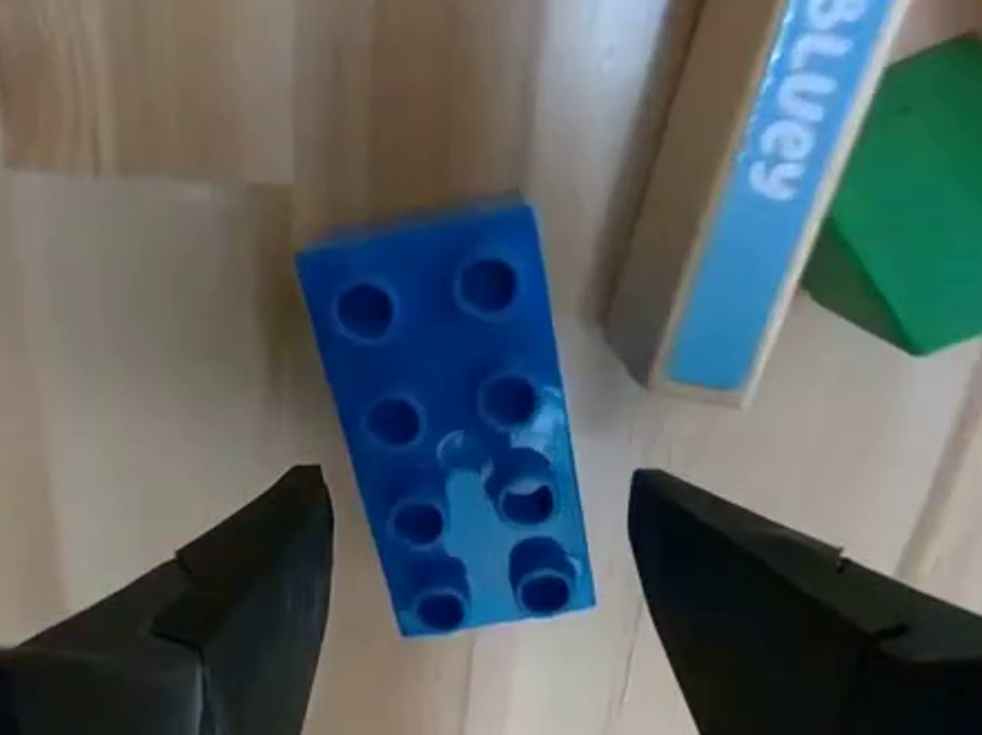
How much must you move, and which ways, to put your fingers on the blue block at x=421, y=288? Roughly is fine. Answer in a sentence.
My fingers reach the blue block at x=421, y=288 once I move 1 centimeter left, 3 centimeters up and 0 centimeters back.
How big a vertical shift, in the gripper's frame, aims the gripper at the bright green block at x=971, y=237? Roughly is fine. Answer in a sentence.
Relative to where the jaws point in the wrist view, the bright green block at x=971, y=237 is 4 centimeters up.
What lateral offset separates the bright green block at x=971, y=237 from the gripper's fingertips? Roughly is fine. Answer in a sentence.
Measured left/right from the fingertips, the bright green block at x=971, y=237 sits 6 centimeters right.
